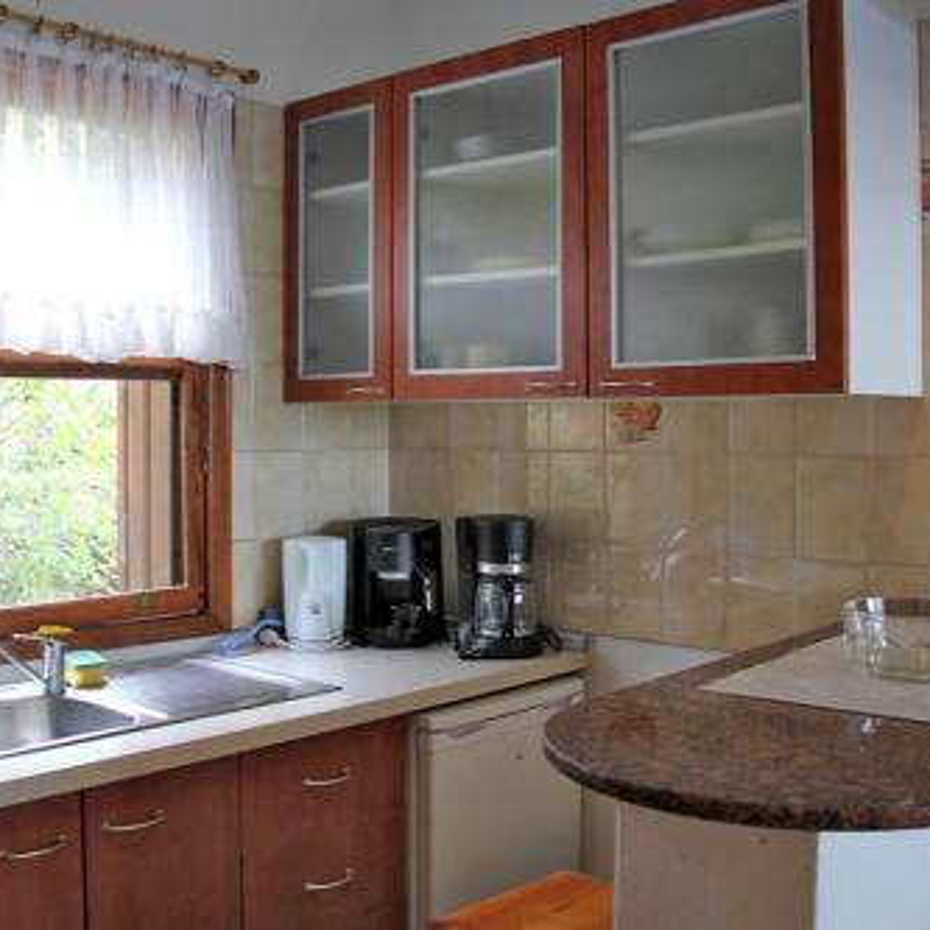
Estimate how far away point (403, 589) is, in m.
3.078
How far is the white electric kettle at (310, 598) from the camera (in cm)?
303.3
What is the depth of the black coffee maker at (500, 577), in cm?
292.2
